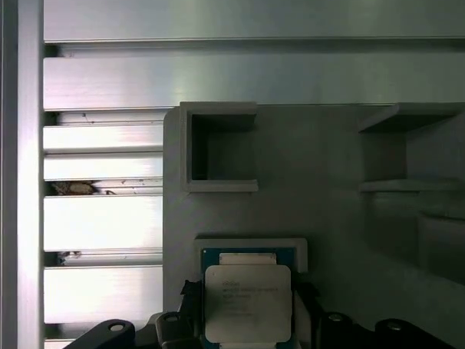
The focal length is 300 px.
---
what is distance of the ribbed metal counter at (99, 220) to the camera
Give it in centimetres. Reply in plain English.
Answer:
The camera depth at the ribbed metal counter at (99, 220) is 16.9 centimeters.
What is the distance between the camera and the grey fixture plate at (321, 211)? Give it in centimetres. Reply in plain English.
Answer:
The grey fixture plate at (321, 211) sits 16.7 centimeters from the camera.
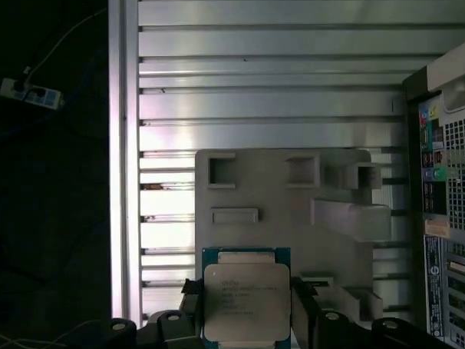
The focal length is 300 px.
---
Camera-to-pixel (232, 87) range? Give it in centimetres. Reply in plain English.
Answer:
The camera sees pixel (232, 87) at a depth of 38.2 centimeters.
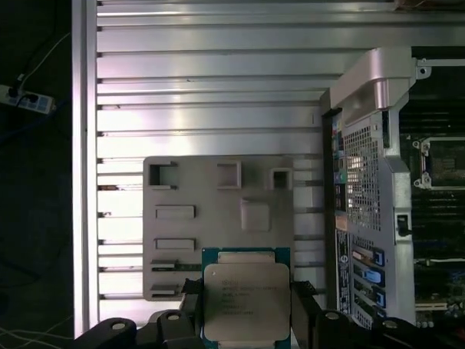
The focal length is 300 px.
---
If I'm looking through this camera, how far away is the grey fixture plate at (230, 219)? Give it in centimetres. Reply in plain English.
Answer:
Looking through the camera, the grey fixture plate at (230, 219) is about 43.8 centimeters away.
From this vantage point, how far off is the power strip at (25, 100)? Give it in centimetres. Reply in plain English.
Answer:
From where the picture was taken, the power strip at (25, 100) is about 123.8 centimeters away.
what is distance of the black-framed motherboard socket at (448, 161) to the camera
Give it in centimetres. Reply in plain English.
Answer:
The distance from the camera to the black-framed motherboard socket at (448, 161) is 43.3 centimeters.
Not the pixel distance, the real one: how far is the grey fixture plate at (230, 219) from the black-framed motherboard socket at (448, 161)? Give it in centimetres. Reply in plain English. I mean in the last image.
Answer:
The distance separating the grey fixture plate at (230, 219) and the black-framed motherboard socket at (448, 161) is roughly 32.4 centimeters.
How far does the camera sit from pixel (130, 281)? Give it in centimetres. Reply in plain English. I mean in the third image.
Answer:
In camera coordinates, pixel (130, 281) has a depth of 43.9 centimeters.
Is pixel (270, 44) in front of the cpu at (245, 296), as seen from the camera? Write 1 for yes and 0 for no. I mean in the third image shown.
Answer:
0
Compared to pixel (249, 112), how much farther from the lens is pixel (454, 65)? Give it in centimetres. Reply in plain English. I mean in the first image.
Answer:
How much farther pixel (454, 65) is than pixel (249, 112) from the camera: 4.8 centimeters.
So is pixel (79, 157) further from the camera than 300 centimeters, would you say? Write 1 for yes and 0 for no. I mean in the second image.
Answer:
0
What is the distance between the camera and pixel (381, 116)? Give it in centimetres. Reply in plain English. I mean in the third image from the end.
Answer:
Relative to the camera, pixel (381, 116) sits at a depth of 14.5 centimeters.
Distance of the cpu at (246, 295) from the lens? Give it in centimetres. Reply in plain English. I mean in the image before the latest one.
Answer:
Along the camera's viewing axis, the cpu at (246, 295) is 14.4 centimeters out.
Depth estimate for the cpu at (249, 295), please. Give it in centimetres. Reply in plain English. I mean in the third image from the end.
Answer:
Relative to the camera, the cpu at (249, 295) sits at a depth of 14.4 centimeters.
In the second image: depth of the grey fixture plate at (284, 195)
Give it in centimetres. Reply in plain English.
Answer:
In camera coordinates, the grey fixture plate at (284, 195) has a depth of 37.1 centimeters.
